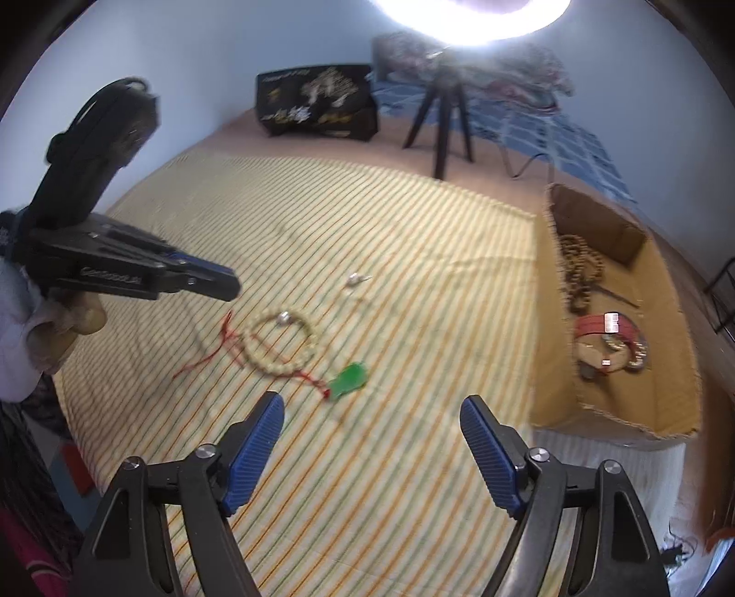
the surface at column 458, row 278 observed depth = 24 cm
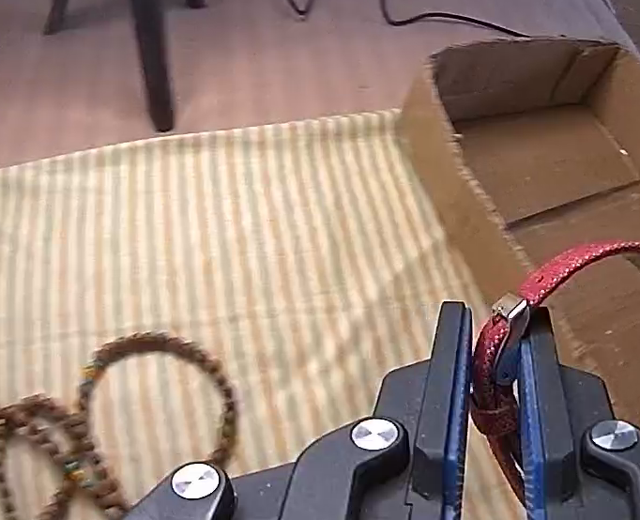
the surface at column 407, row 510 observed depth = 7 cm
